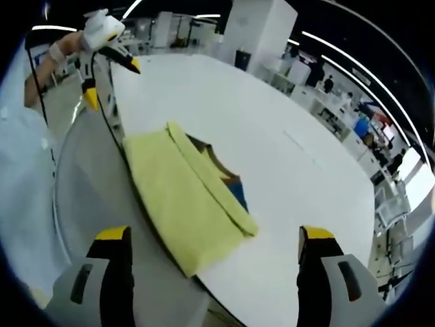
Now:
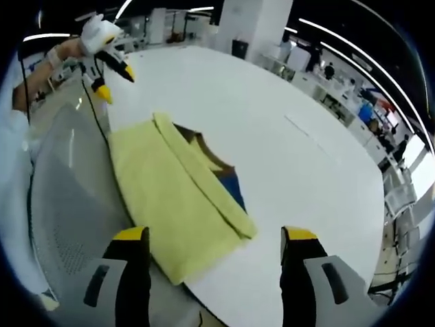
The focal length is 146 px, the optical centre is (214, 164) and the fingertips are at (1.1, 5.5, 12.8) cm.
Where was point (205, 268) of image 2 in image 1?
[213, 262]
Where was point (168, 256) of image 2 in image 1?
[182, 251]
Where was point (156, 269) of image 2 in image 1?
[172, 264]
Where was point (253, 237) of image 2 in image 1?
[256, 235]
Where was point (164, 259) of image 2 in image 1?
[179, 254]
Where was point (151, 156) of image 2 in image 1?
[167, 163]
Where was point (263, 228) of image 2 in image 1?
[264, 228]
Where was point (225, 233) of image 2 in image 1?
[232, 232]
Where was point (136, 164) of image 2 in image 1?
[153, 170]
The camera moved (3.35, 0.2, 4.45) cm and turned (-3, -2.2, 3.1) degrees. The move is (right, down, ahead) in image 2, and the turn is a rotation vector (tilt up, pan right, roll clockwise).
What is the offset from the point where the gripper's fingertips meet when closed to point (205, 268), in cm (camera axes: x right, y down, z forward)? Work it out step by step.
Same point in image 1: (213, 262)
Lens distortion: too large to triangulate
Depth by eye: about 18.6 cm
Right of the camera: about -1.5 cm
Down from the camera: about 16.1 cm
Offset = (right, down, depth) - fingertips = (-1.5, 16.1, 18.6) - (1.1, 5.5, 12.8) = (-2.6, 10.6, 5.8) cm
Would closing now pinch that exact spot? no
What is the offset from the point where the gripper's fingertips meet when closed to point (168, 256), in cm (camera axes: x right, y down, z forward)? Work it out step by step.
Same point in image 1: (182, 251)
Lens distortion: too large to triangulate
Depth by eye: about 18.3 cm
Right of the camera: about -7.1 cm
Down from the camera: about 14.0 cm
Offset = (right, down, depth) - fingertips = (-7.1, 14.0, 18.3) - (1.1, 5.5, 12.8) = (-8.2, 8.5, 5.5) cm
Would closing now pinch that exact spot? no
